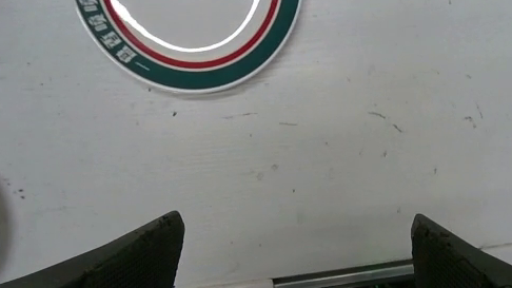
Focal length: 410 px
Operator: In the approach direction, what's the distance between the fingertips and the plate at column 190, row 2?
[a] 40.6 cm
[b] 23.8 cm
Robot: [b] 23.8 cm
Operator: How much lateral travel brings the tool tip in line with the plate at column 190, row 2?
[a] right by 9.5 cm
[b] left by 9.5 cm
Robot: [b] left by 9.5 cm
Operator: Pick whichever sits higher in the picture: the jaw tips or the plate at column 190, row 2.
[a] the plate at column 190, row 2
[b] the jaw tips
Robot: [a] the plate at column 190, row 2
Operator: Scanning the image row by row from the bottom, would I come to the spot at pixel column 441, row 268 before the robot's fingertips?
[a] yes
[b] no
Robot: [a] yes
